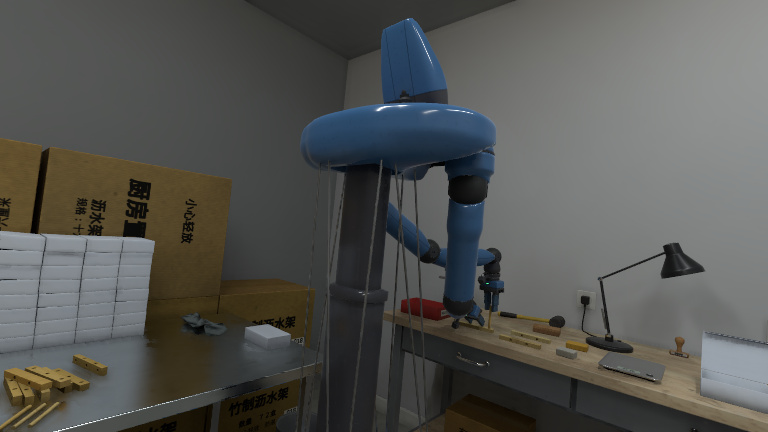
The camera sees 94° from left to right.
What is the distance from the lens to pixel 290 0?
2.365m

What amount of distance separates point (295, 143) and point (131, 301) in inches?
65.49

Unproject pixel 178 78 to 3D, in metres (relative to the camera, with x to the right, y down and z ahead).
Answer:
(-1.212, -0.811, 2.130)

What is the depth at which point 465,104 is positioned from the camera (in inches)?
91.29

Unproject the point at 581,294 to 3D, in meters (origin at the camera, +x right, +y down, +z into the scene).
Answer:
(0.970, 0.386, 1.774)

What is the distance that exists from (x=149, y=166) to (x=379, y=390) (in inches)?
79.07

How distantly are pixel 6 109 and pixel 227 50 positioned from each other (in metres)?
1.156

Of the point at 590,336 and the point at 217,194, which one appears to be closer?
the point at 590,336

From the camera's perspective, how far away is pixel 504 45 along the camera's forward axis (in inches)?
85.85

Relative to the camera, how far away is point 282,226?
8.854ft

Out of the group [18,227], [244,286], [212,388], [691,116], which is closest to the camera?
[212,388]

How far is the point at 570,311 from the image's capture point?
180.6cm

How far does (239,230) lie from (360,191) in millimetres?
1728

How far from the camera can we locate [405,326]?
1662mm

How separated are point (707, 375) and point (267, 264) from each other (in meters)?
2.382

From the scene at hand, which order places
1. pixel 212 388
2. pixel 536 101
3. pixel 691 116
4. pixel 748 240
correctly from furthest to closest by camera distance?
pixel 536 101 → pixel 691 116 → pixel 748 240 → pixel 212 388

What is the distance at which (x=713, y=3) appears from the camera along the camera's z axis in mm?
1559

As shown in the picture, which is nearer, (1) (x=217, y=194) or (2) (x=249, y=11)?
(1) (x=217, y=194)

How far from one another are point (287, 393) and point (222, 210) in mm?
1175

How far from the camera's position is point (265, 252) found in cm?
260.1

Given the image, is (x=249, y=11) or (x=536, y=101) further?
(x=249, y=11)

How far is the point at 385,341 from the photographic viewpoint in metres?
2.559

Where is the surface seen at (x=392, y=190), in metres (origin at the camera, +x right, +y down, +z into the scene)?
(0.062, -0.187, 2.653)
